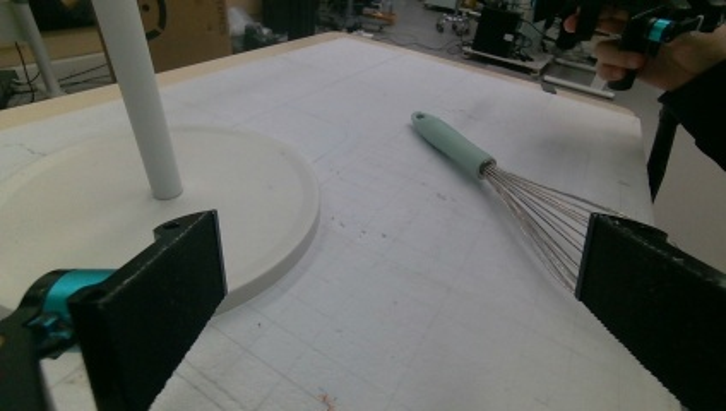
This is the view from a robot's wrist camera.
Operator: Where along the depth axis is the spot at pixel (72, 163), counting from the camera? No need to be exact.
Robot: 11 inches.
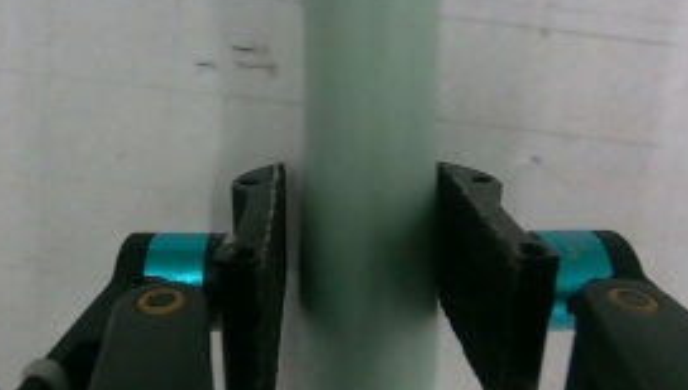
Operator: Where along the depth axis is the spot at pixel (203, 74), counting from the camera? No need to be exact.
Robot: 4 inches.
